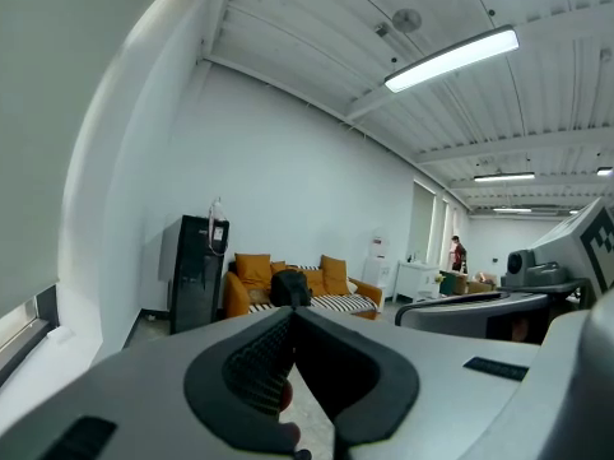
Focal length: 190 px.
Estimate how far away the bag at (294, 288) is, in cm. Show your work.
Actual size ≈ 31.7 cm
Endpoints: (270, 288), (307, 288)
Size in the image = 307 - 270 = 37 px
Depth = focal length * actual size / size in the image = 190 * 31.7 / 37 = 162.8 cm
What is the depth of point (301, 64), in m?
1.768
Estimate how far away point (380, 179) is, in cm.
285.8
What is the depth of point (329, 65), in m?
1.715
